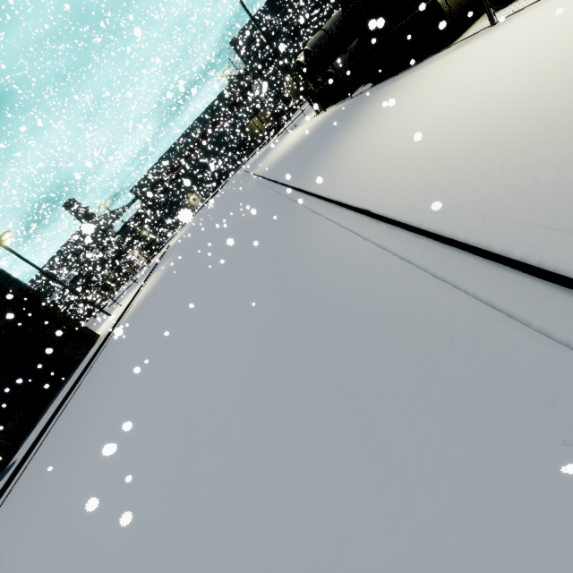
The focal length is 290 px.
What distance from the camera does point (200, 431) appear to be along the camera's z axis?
14.9 ft

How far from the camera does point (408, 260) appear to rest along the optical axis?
3.78 meters

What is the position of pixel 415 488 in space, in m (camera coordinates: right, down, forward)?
(0.96, 1.50, 2.13)

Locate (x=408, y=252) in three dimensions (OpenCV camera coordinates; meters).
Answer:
(1.65, -0.47, 3.87)

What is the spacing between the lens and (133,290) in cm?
3008

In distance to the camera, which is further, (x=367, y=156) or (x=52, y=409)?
(x=52, y=409)

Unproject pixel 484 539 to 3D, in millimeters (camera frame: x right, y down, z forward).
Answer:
(1190, 1517, 1719)

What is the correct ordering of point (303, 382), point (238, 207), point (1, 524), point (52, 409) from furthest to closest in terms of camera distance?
point (238, 207), point (52, 409), point (1, 524), point (303, 382)

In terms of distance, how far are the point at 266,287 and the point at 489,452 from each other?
5.17 meters

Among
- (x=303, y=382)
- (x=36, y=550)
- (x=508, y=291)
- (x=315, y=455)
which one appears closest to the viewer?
(x=508, y=291)

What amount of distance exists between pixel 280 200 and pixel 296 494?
10.6 metres

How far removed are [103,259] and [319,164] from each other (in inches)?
2467

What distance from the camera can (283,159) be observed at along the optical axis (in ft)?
58.0

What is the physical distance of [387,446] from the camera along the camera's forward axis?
247 centimetres

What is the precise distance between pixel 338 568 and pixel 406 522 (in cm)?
63

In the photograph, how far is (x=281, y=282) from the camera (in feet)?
20.5

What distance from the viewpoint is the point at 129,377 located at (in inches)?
380

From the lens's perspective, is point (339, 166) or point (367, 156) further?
point (339, 166)

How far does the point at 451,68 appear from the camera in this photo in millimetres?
7207

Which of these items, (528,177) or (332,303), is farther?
(332,303)

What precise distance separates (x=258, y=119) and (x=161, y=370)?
46600 millimetres

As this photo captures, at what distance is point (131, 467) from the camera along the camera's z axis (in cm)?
536

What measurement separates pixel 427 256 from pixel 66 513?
27.8 ft
